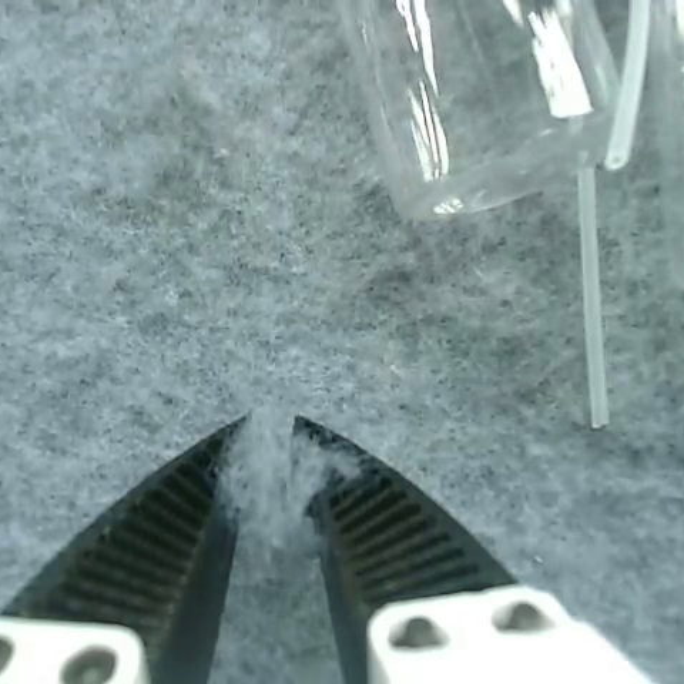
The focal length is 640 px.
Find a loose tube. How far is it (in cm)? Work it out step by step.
Pixel: (593, 285)
Endpoints: (584, 169), (599, 428)
Apparent size = sqrt((599 - 584)^2 + (428 - 169)^2) = 259 px
Actual size ≈ 5.5 cm
Distance = focal length * actual size / apparent size = 640 * 5.5 / 259 = 13.6 cm
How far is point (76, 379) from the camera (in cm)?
13.9
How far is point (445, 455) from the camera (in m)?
0.134
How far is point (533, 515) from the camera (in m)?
0.133
